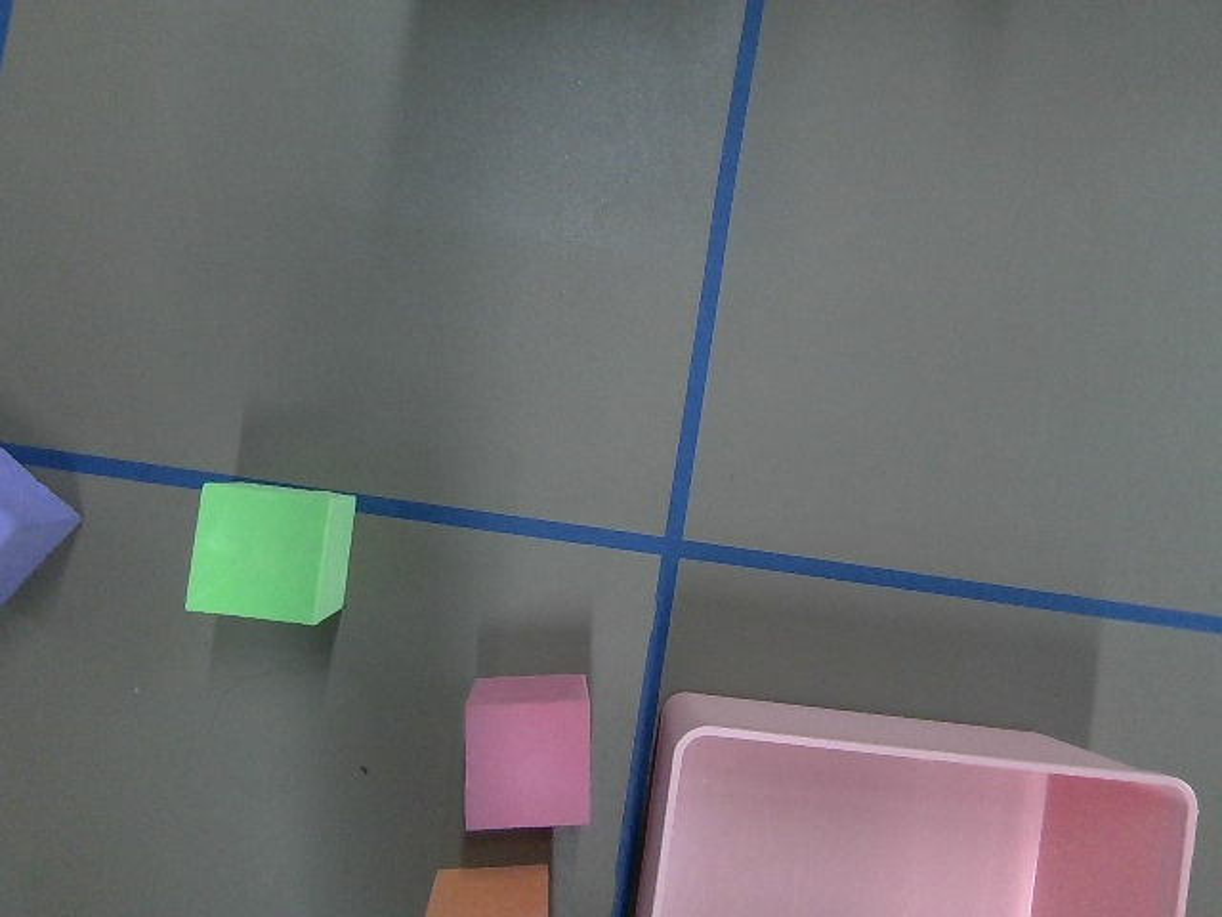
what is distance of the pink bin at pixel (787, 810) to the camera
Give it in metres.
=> around 0.489 metres
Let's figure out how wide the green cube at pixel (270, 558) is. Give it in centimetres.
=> around 7.2 centimetres
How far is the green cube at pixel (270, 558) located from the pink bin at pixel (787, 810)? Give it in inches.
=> around 12.1 inches
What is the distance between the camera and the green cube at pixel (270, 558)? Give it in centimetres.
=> around 41.4 centimetres
